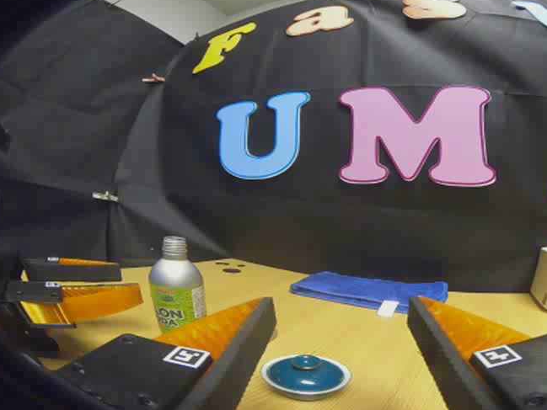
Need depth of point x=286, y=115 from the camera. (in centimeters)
63.2
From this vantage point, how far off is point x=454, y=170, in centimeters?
41.2
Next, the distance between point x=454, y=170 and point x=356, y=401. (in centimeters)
49.0
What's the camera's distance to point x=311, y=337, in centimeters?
33.4
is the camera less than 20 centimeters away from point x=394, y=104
No.
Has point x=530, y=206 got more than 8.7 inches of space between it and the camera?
Yes.
